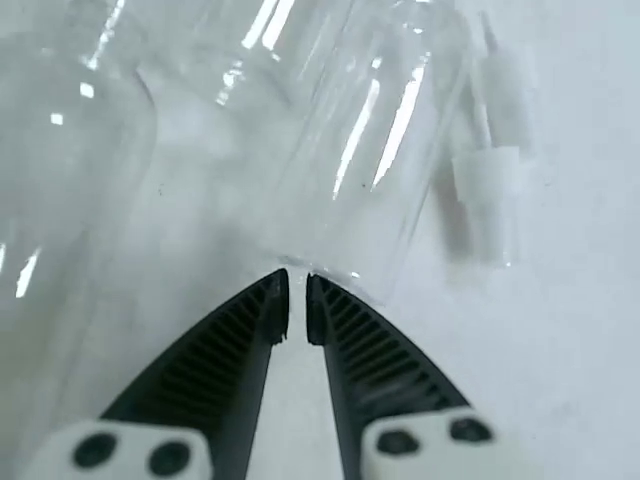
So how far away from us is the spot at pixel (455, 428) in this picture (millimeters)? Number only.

81

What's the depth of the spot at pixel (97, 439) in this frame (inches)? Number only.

3.0

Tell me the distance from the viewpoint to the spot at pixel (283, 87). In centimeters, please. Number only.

16.7

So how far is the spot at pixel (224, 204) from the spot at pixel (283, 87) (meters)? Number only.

0.049

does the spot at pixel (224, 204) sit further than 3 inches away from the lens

Yes

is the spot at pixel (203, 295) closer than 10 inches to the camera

Yes

